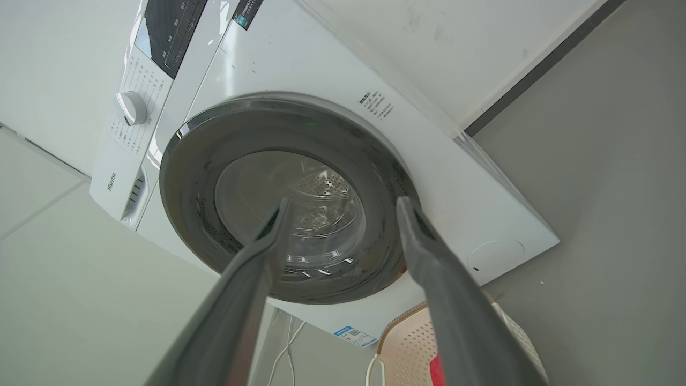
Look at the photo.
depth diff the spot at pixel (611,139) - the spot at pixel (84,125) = -21.9 inches
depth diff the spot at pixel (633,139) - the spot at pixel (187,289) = -28.3 inches
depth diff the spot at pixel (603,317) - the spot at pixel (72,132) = -28.8 inches
